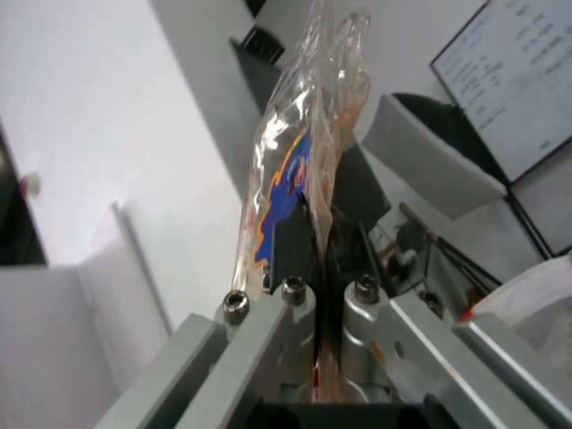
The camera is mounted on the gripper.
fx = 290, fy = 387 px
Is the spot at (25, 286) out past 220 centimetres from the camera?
Nope.
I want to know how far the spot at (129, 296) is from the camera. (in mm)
1211 millimetres.
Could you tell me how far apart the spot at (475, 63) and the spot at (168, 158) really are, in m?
2.439 metres.
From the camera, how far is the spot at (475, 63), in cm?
231.9 centimetres.
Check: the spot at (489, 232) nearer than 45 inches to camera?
Nope.
